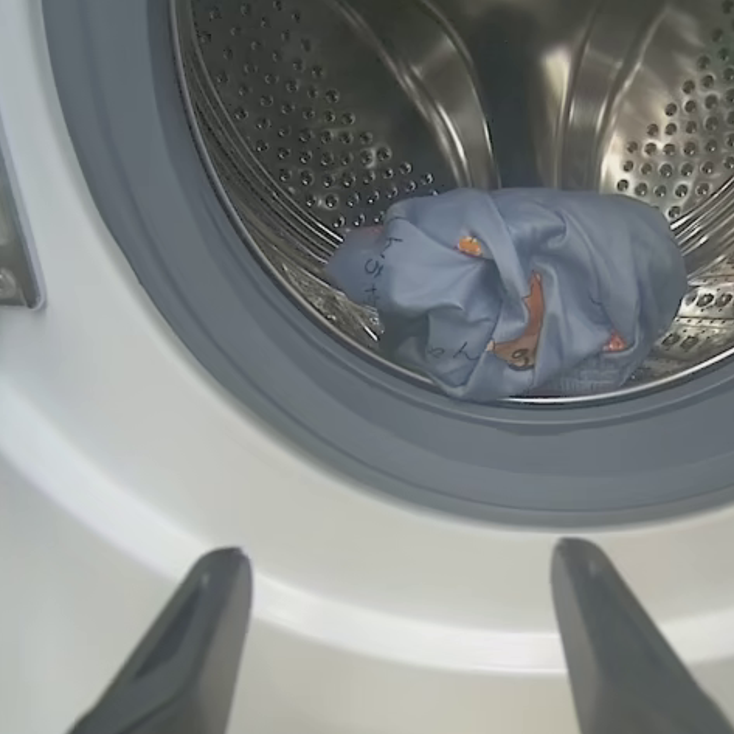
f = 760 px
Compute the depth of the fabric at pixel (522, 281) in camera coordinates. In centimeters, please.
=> That's 31.2 centimeters.
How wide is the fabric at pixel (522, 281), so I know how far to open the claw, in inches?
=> 3.5 inches or so.
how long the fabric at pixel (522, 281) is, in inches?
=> Roughly 6.2 inches.
